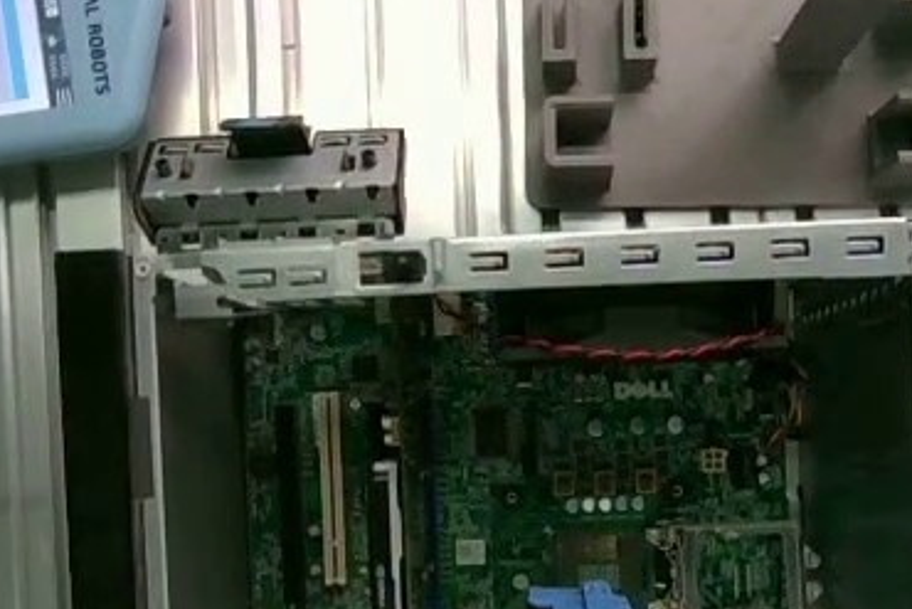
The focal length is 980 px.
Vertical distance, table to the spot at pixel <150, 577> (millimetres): 167
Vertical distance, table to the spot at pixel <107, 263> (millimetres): 170
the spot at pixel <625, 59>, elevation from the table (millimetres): 30
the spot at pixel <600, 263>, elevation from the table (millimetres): 173
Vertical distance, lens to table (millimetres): 458
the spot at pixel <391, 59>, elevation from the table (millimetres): 0
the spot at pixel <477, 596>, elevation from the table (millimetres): 19
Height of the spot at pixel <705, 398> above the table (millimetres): 18
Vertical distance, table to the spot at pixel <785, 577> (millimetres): 35
